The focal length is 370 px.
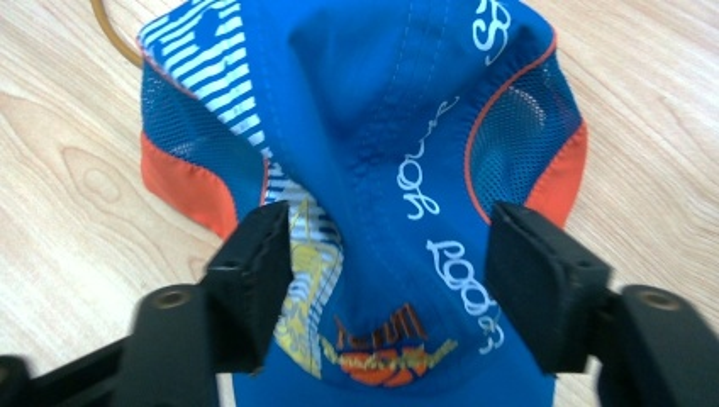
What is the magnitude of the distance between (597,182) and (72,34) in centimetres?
30.5

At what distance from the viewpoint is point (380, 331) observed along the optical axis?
0.446 ft

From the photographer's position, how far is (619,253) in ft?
0.595

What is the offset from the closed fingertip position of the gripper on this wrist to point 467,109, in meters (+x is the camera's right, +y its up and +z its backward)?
(0.040, 0.049, -0.053)

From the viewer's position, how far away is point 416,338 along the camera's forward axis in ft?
0.450

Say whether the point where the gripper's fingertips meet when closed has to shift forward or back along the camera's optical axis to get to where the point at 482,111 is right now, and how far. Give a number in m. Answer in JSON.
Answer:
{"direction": "forward", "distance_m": 0.055}

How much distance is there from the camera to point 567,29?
20.3 cm

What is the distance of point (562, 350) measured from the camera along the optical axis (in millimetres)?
71

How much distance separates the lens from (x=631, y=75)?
19.7cm

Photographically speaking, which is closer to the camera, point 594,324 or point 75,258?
point 594,324

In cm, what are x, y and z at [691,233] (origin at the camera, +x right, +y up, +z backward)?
(16.5, -1.5, -18.2)

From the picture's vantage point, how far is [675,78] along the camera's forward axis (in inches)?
7.72

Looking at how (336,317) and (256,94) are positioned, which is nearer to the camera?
(256,94)

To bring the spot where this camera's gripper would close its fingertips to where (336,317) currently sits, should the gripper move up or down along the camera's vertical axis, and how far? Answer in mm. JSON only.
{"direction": "down", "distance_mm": 36}

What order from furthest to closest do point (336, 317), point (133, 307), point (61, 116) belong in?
point (61, 116), point (133, 307), point (336, 317)

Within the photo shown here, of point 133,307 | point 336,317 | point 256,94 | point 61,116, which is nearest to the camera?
point 256,94

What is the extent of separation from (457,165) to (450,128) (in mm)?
17

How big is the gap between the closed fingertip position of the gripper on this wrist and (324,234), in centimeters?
2.3

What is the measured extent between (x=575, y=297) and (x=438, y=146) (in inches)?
4.23

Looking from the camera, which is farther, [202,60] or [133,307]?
[133,307]

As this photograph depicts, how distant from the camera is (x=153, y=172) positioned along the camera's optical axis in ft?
0.584

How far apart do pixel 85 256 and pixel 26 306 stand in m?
0.037

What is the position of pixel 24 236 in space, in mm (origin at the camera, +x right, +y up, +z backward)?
(-177, -18, -194)

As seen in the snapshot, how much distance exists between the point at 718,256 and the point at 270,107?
221mm

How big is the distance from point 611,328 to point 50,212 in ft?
0.816

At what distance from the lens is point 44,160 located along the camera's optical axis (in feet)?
0.661

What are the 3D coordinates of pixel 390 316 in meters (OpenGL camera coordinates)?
(0.012, -0.042, -0.136)
